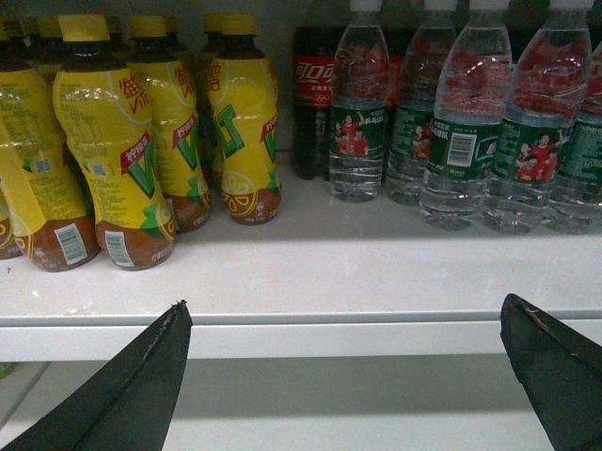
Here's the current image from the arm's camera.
Which is the closer of the two, the spot at (x=374, y=112) or the spot at (x=235, y=55)?
a) the spot at (x=374, y=112)
b) the spot at (x=235, y=55)
b) the spot at (x=235, y=55)
Which is the closer of the two, the spot at (x=47, y=308) or the spot at (x=427, y=86)?
a) the spot at (x=47, y=308)
b) the spot at (x=427, y=86)
a) the spot at (x=47, y=308)
Compute the norm of the vector from the spot at (x=300, y=272) to the spot at (x=374, y=112).
a) 31.8 centimeters
b) 19.7 centimeters
c) 51.4 centimeters
b) 19.7 centimeters
please estimate depth for the spot at (x=496, y=118)
a) 72.1 centimeters
b) 8.1 centimeters
c) 34.8 centimeters
d) 16.8 centimeters
c) 34.8 centimeters
What depth does the camera see the spot at (x=300, y=272) at?
a) 34.9 centimeters
b) 76.6 centimeters
c) 15.9 centimeters
a) 34.9 centimeters
Find the real distance, not the image one, between the spot at (x=427, y=86) and the spot at (x=47, y=308).
a) 5.9 centimeters
b) 11.2 centimeters
c) 40.4 centimeters
d) 21.3 centimeters
c) 40.4 centimeters
What distance is there between the spot at (x=235, y=55) and the spot at (x=496, y=118)?
a) 13.2 centimeters
b) 24.4 centimeters
b) 24.4 centimeters
